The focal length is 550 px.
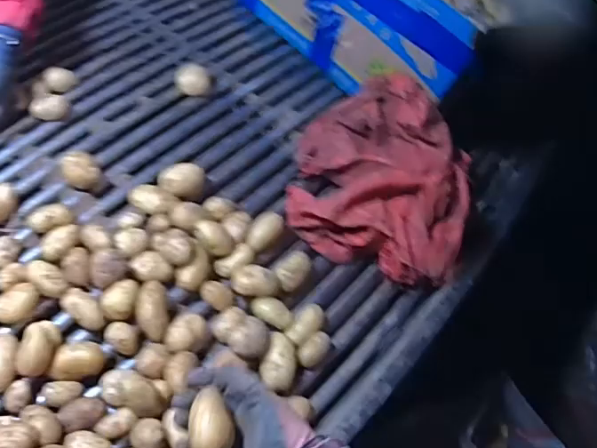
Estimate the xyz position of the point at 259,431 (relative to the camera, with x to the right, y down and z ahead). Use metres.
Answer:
(-0.029, 0.181, 0.457)

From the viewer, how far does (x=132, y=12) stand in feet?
2.967

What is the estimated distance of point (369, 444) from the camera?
3.871ft

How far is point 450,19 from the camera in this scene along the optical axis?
0.722m

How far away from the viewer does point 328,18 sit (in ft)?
2.839

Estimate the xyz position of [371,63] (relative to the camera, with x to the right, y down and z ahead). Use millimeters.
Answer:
(129, -256, 860)

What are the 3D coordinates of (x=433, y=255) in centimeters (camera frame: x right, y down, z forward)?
(19.0, 3.8, 74.6)

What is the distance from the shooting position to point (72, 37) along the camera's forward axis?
814mm

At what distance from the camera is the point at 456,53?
751 mm

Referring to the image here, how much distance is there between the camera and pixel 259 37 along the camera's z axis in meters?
0.971

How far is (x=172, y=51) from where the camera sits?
0.885 metres

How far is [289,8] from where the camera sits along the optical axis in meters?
0.900
